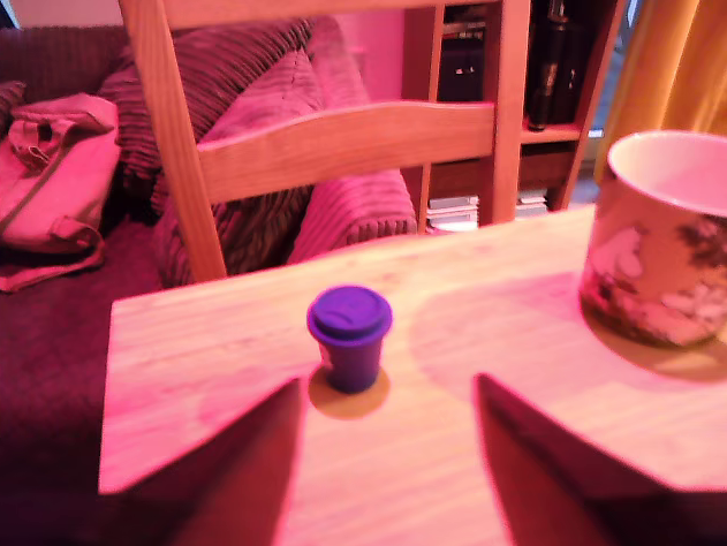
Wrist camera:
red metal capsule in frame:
No
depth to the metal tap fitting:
Can't see any metal tap fitting
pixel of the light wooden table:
(224, 341)
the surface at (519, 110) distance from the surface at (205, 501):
481 millimetres
